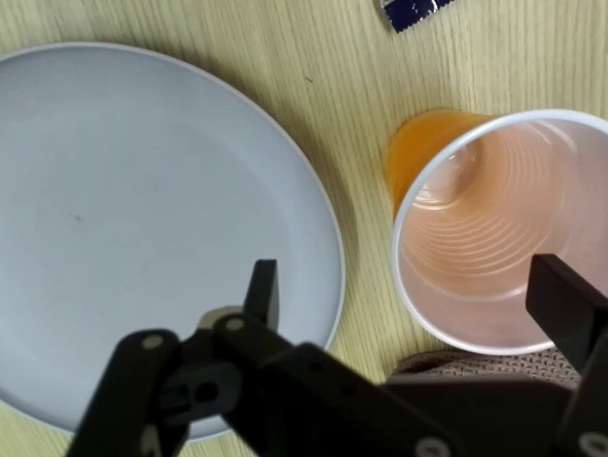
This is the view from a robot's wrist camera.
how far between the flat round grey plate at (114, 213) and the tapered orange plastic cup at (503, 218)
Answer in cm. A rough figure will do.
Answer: 22 centimetres
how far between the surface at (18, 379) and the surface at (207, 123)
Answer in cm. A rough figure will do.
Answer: 22 centimetres
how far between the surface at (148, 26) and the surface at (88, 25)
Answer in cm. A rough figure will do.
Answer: 3 centimetres
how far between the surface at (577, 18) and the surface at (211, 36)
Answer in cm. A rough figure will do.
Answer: 19 centimetres
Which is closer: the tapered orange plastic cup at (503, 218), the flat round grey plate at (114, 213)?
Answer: The tapered orange plastic cup
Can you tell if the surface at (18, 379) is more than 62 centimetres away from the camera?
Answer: No
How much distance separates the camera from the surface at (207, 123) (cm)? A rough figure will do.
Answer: 26 centimetres
